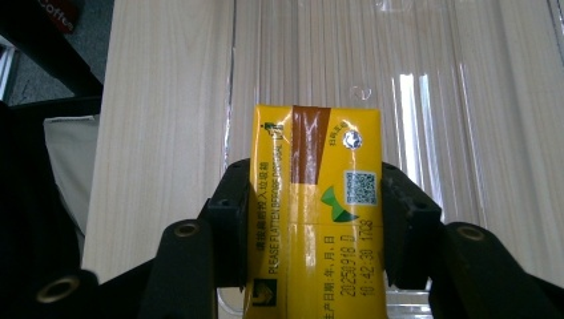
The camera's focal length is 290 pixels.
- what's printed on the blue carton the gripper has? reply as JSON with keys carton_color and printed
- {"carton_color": "yellow, not blue", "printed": "a QR code, a green shape, a date code and Chinese and English text"}
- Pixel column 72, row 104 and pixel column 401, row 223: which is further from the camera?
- Pixel column 72, row 104.
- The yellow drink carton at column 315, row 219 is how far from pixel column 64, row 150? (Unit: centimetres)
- 34.1 cm.
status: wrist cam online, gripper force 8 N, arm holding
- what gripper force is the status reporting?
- 8 N
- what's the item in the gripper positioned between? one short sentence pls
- It's between the two black gripper fingers.
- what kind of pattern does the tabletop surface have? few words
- light wood grain
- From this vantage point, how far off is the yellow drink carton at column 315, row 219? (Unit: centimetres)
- 7.1 cm.
